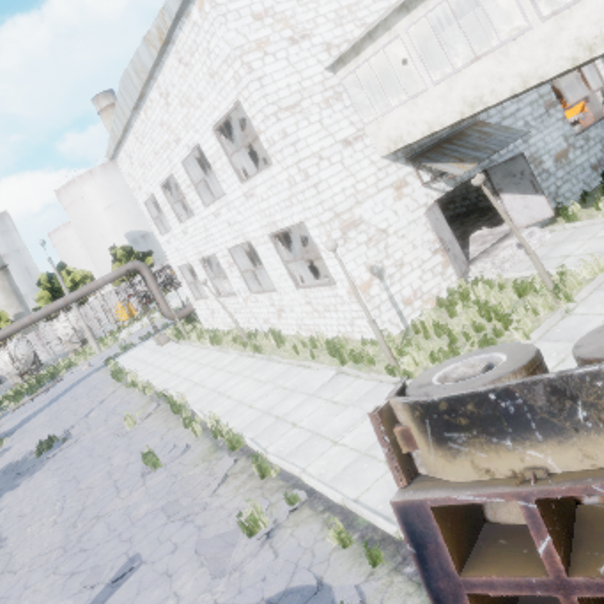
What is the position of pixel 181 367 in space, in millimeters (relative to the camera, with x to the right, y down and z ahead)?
(-5501, 2748, 26291)

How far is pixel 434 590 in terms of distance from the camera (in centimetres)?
523

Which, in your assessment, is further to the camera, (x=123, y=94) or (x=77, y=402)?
(x=77, y=402)

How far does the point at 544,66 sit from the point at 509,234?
811cm

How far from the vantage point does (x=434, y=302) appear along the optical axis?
16.8 m

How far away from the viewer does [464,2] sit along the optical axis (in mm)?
14998

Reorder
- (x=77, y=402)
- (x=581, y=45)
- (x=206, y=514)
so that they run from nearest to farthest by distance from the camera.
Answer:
(x=581, y=45)
(x=206, y=514)
(x=77, y=402)

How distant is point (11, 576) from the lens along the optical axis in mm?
14199

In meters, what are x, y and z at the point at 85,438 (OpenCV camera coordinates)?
(-8.47, 5.10, 22.94)

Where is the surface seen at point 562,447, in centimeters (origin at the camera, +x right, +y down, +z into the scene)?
(189, 101, 453)

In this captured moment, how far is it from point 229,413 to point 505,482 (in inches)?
512

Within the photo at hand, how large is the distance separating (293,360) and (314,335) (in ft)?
6.74

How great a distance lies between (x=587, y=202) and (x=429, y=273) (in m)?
6.35

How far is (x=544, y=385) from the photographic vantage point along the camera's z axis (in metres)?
4.46

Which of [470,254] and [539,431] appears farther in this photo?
[470,254]

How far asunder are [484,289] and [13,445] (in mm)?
24626

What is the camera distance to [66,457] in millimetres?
21686

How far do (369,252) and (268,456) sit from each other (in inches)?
241

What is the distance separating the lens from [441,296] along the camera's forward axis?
1688 cm

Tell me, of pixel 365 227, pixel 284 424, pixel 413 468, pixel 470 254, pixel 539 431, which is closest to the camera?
pixel 539 431

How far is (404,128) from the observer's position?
1464cm

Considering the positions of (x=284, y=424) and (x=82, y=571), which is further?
(x=284, y=424)

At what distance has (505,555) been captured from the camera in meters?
5.10
